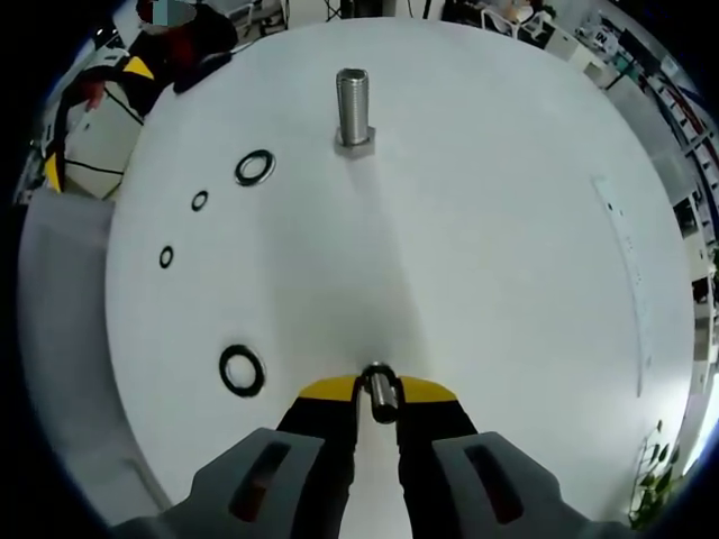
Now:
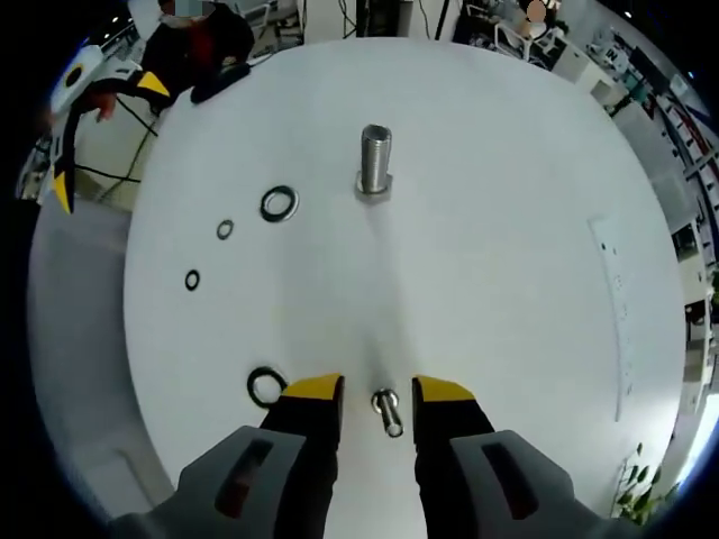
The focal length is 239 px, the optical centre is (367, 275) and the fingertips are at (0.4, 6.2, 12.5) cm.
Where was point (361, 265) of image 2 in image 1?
[343, 220]
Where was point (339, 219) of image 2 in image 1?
[319, 175]
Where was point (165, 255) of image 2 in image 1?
[143, 236]
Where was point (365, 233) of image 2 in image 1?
[347, 186]
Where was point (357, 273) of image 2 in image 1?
[339, 229]
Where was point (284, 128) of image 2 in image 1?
[264, 100]
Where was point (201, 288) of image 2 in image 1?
[175, 264]
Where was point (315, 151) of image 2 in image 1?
[294, 115]
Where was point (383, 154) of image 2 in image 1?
[361, 97]
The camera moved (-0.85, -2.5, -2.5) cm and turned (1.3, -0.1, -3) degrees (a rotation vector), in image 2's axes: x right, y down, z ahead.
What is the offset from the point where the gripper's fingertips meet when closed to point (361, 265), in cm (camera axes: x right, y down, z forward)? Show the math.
Match in image 1: (343, 220)
Lens distortion: small
With the camera's turn undone = (343, 220) rotated by (-1.3, 0.1, 3) degrees = (346, 225)
Parallax in y = 225 − 265 = -40 px
Pixels from centre = 225 − 275 = -50 px
Depth = (focal length × move down − pixels from centre × move ahead) ÷ parallax = (239 × (-2.5) − (-50) × (-2.5)) ÷ (-40) = (-597.5 − 125) ÷ (-40) = -722.5 ÷ (-40) = 18.1 cm
Right of the camera = (x − centre x) × depth ÷ focal length = (361 − 367) × 18.1 ÷ 239 = -0.5 cm
Down from the camera = (y − centre y) × depth ÷ focal length = (265 − 275) × 18.1 ÷ 239 = -0.8 cm
Offset = (right, down, depth) − fingertips = (-0.5, -0.8, 18.1) − (0.4, 6.2, 12.5) = (-0.9, -7.0, 5.6) cm
Between the fingers? no
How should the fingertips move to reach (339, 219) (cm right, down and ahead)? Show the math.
Match in image 1: (319, 175)
Lens distortion: too large to triangulate
Estimated depth ≈ 18.6 cm
Right of the camera = (x − centre x) × depth ÷ focal length = (339 − 367) × 18.6 ÷ 239 = -2.2 cm
Down from the camera = (y − centre y) × depth ÷ focal length = (219 − 275) × 18.6 ÷ 239 = -4.4 cm
Offset = (right, down, depth) − fingertips = (-2.2, -4.4, 18.6) − (0.4, 6.2, 12.5) = (-2.6, -10.6, 6.1) cm
Between the fingers? no
